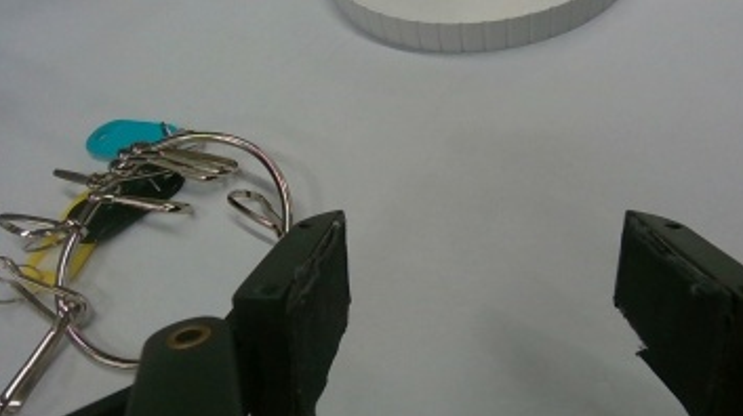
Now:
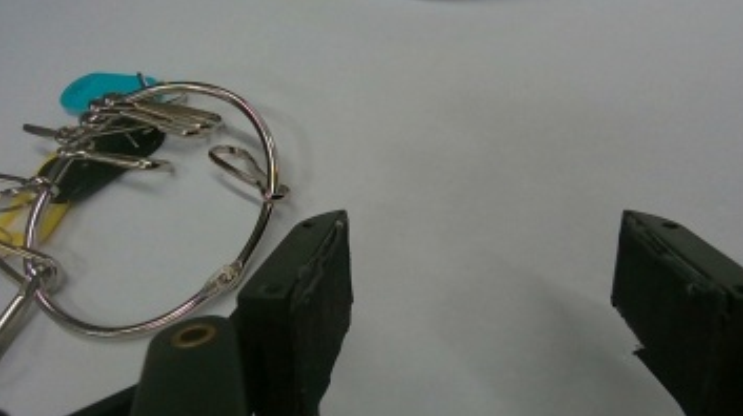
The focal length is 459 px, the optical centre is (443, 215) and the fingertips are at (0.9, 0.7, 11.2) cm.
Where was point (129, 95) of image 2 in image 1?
[156, 144]
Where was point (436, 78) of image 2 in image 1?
[437, 127]
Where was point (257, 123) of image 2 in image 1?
[271, 169]
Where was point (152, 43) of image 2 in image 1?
[167, 91]
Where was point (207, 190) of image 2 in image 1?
[224, 230]
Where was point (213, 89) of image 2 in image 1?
[230, 138]
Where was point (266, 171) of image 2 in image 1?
[280, 213]
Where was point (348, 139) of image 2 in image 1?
[355, 183]
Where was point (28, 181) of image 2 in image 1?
[61, 223]
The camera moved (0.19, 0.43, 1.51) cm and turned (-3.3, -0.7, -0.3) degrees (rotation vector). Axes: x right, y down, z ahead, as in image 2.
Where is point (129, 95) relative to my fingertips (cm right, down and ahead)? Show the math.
In image 1: (156, 144)
Lens distortion: small
With the camera's turn undone = (156, 144) rotated by (3.3, 0.7, 0.3) degrees = (161, 116)
Disparity in x = 161 − 129 = 32 px
Pixels from centre = 161 − 443 = -282 px
Depth = (focal length × move right − pixels from centre × move ahead) ÷ disparity = (459 × 0.19 − (-282) × 1.51) ÷ 32 = (87.21 − (-425.82)) ÷ 32 = 513.03 ÷ 32 = 16.0 cm
Right of the camera ≈ -11.1 cm
Down from the camera ≈ -4.2 cm
From the fingertips = (right, down, depth) − fingertips = (-11.1, -4.2, 16.0) − (0.9, 0.7, 11.2) = (-12.0, -4.9, 4.8) cm
If I closed now, would that point be between the fingertips? no
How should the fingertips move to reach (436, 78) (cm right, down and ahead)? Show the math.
In image 1: (437, 127)
Lens distortion: small
With the camera's turn undone = (437, 127) rotated by (3.3, 0.7, 0.3) degrees = (443, 99)
Disparity in y = 99 − 78 = 21 px
Pixels from centre = 99 − 215 = -116 px
Depth = (focal length × move down − pixels from centre × move ahead) ÷ disparity = (459 × 0.43 − (-116) × 1.51) ÷ 21 = (197.37 − (-175.16)) ÷ 21 = 372.53 ÷ 21 = 17.7 cm
Right of the camera = (x − centre x) × depth ÷ focal length = (436 − 443) × 17.7 ÷ 459 = -0.3 cm
Down from the camera = (y − centre y) × depth ÷ focal length = (78 − 215) × 17.7 ÷ 459 = -5.3 cm
From the fingertips = (right, down, depth) − fingertips = (-0.3, -5.3, 17.7) − (0.9, 0.7, 11.2) = (-1.2, -6.0, 6.5) cm
If I closed now, would that point be between the fingertips? no
